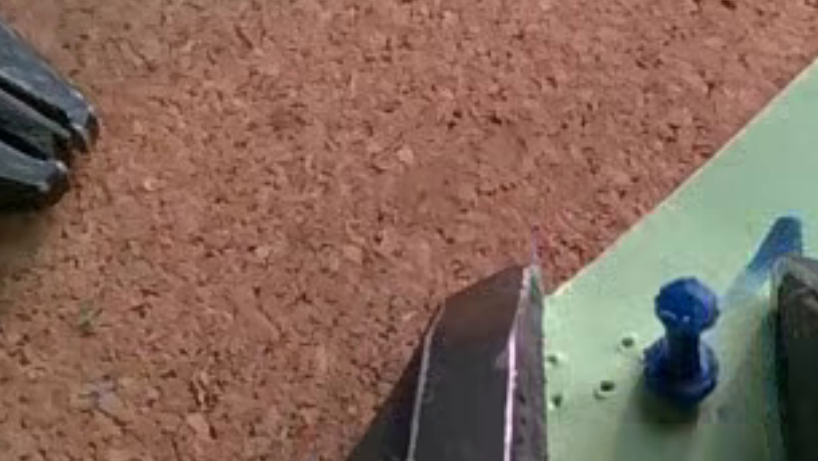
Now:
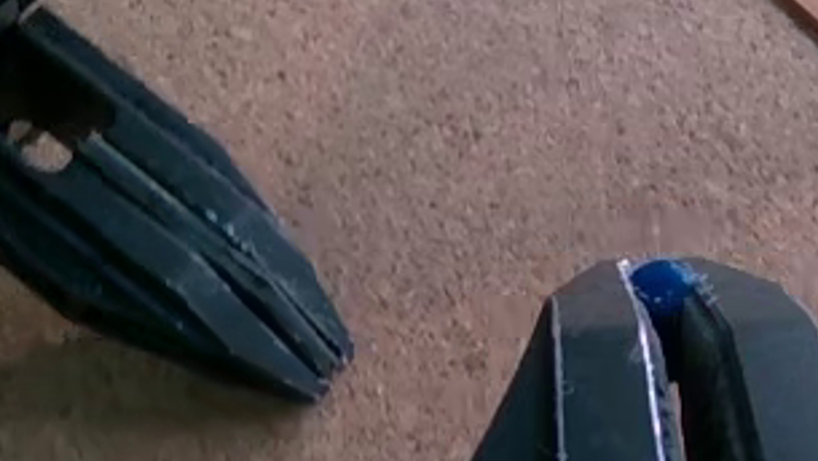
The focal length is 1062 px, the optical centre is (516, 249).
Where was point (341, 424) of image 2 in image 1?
[95, 242]
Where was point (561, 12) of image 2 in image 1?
out of view
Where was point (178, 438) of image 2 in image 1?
out of view
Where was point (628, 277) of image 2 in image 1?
on the gripper
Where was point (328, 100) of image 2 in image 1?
out of view
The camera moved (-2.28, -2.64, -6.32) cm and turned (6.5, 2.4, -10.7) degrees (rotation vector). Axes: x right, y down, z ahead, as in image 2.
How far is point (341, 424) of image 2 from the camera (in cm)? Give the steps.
Match in image 1: (95, 242)
Lens distortion: small
Without the rotation = (95, 242) rotated by (-6.5, -2.4, 10.7) degrees = (40, 279)
Disparity in x = 40 - 341 = -301 px
Pixels from centre = 40 - 516 = -476 px
Depth = (focal length * move right - pixels from centre * move ahead) / disparity = (1062 * (-2.28) - (-476) * (-6.32)) / (-301) = (-2421.36 - 3008.32) / (-301) = -5429.68 / (-301) = 18.0 cm
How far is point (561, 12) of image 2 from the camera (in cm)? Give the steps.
Match in image 1: out of view, so can't triangulate
Estimated depth ≈ 24.1 cm
